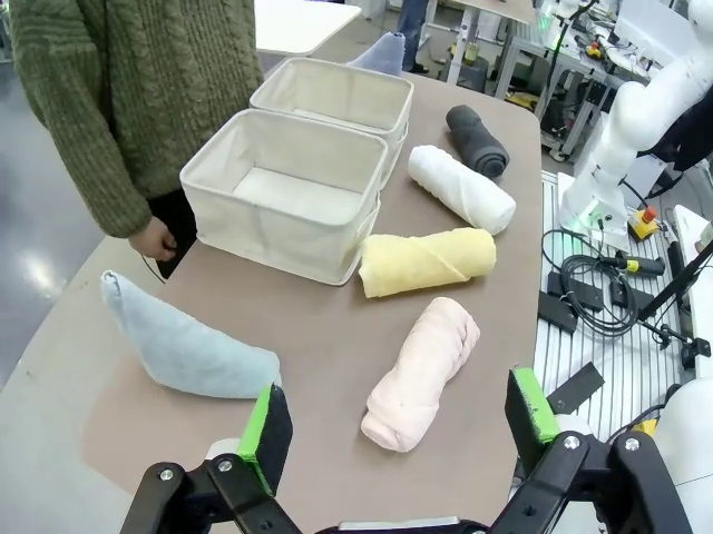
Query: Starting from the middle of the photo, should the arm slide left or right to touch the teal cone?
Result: Left.
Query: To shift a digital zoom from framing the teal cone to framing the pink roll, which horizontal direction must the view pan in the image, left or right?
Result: Right.
